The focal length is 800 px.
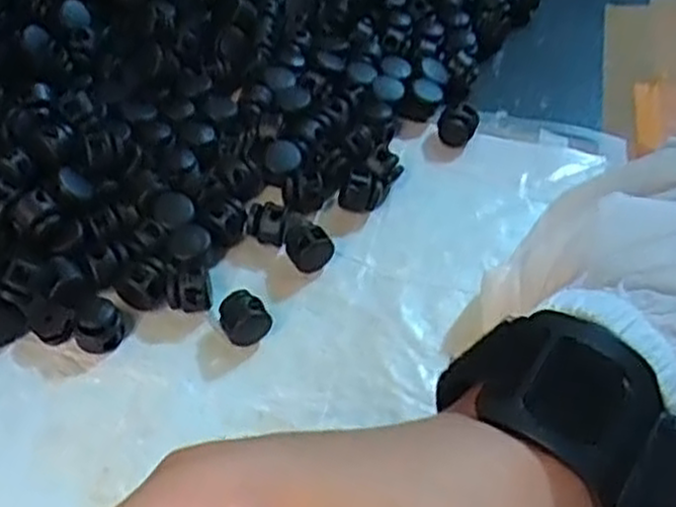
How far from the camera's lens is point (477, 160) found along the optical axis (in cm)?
35.0

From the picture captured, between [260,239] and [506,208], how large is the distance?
0.10 m

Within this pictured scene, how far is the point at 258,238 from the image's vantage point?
1.013 feet

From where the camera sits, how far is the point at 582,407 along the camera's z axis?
192mm

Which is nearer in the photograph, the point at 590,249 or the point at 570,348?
the point at 570,348

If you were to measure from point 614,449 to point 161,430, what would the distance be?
142mm

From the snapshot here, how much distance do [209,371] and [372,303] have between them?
0.218 feet

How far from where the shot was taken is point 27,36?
344 mm

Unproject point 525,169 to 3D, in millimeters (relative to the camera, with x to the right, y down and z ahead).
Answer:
(83, -37, 354)

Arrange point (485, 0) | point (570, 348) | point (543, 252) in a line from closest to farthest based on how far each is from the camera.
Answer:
1. point (570, 348)
2. point (543, 252)
3. point (485, 0)

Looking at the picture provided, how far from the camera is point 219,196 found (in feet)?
1.01

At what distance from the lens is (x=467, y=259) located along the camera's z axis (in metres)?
0.32

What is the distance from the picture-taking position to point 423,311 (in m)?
0.30

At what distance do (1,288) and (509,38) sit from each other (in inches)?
11.64

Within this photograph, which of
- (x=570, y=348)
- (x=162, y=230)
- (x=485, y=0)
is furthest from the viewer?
(x=485, y=0)

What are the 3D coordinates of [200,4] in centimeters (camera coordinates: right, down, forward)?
(-6.7, -12.2, 38.7)

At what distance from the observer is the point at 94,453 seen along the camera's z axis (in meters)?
0.26

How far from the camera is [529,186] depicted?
345 millimetres

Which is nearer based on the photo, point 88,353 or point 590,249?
point 590,249

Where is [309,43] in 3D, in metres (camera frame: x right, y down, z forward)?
(-0.014, -0.101, 0.380)

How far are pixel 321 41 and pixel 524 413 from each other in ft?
0.78

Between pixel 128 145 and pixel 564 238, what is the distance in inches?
6.66
